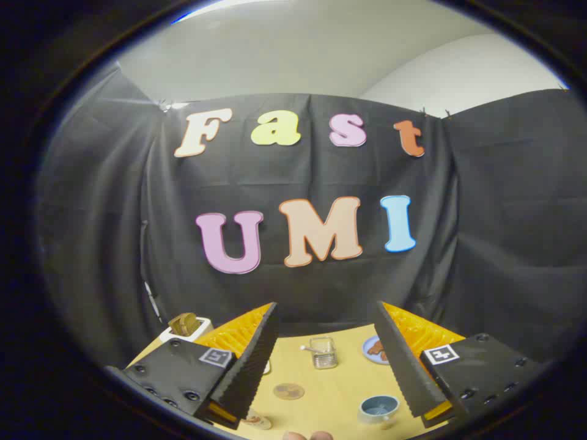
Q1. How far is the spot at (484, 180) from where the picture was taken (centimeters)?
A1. 67.1 cm

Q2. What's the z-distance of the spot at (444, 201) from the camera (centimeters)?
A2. 87.0 cm

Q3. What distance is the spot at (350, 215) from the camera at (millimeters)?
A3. 851 mm

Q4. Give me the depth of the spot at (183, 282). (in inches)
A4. 31.0 in

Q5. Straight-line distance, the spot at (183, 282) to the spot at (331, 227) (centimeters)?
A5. 74.0 cm

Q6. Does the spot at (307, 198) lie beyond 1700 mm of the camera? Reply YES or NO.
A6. NO

